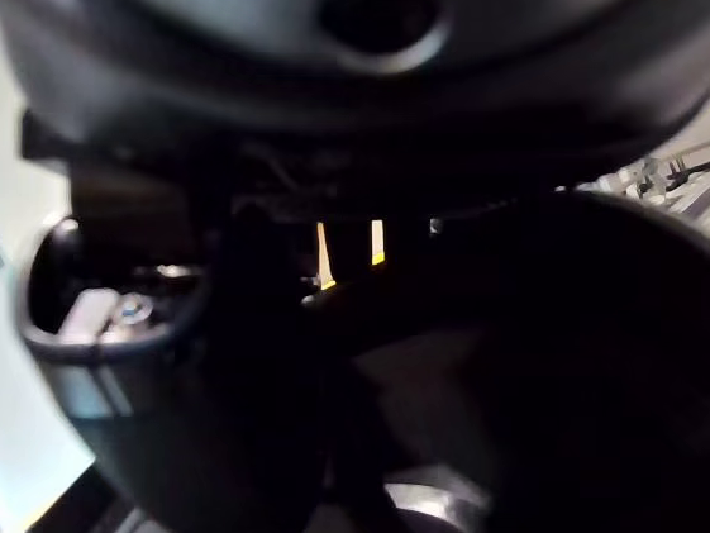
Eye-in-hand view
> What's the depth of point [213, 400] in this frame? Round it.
Point [213, 400] is at a depth of 6 centimeters.
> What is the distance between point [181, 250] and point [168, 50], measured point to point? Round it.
The actual distance between point [181, 250] and point [168, 50] is close to 3 centimeters.
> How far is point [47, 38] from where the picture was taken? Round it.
The distance between the lens and point [47, 38] is 4 centimeters.
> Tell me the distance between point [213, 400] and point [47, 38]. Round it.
Point [213, 400] and point [47, 38] are 5 centimeters apart.
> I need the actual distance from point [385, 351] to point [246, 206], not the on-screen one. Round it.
Measured point to point, point [385, 351] and point [246, 206] are 7 centimeters apart.
